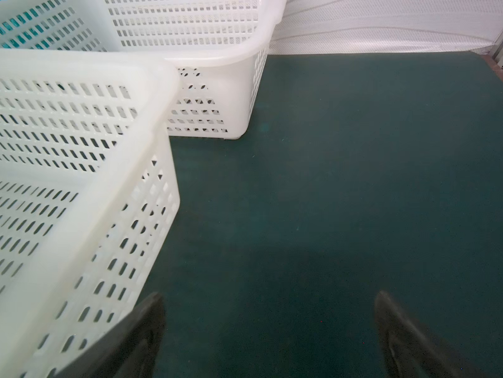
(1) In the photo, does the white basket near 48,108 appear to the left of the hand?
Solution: yes
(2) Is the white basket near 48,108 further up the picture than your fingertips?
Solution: yes
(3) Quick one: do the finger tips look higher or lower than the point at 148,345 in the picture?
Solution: higher
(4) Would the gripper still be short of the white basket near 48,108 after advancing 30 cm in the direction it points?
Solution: no
